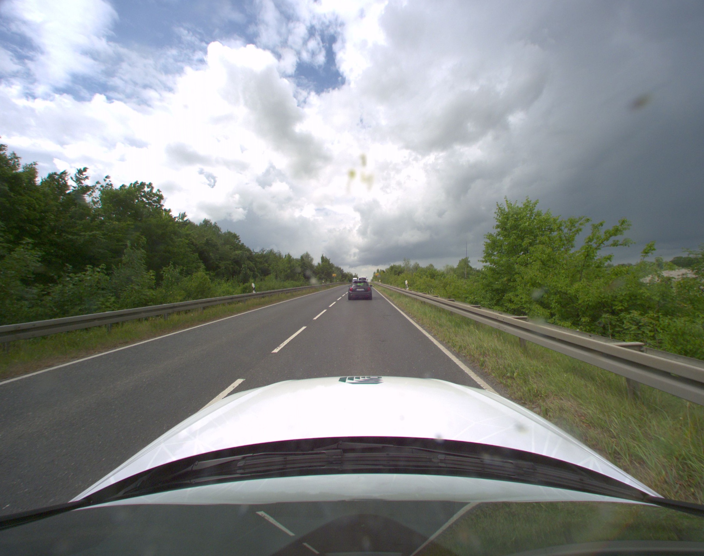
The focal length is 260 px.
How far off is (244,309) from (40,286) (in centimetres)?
661

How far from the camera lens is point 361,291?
60.5 feet

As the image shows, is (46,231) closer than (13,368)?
No

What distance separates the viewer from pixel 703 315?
4.63 metres

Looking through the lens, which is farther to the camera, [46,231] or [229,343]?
[46,231]

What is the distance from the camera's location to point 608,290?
6.01 meters

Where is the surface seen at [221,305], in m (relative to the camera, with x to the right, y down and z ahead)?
(-6.48, 1.35, 12.58)

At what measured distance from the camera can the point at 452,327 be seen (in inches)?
270

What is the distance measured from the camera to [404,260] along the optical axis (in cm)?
7052

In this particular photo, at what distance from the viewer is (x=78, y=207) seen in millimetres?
14471

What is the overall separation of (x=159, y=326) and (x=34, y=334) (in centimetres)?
285

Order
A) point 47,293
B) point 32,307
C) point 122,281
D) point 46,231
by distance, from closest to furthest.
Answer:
point 32,307
point 47,293
point 122,281
point 46,231

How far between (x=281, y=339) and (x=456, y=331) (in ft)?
14.5

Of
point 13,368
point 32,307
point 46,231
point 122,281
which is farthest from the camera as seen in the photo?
point 46,231

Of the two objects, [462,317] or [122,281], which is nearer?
[462,317]

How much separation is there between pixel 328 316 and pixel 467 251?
43.4ft

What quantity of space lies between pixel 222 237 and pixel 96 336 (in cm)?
4984

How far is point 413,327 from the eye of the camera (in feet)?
26.3

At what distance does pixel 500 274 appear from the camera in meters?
9.82

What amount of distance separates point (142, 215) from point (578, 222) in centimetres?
2582

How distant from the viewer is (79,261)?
17.2 m

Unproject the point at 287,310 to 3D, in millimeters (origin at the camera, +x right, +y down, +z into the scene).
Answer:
(-3375, 1644, 12729)

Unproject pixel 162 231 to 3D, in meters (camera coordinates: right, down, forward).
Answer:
(-15.63, -3.52, 21.14)
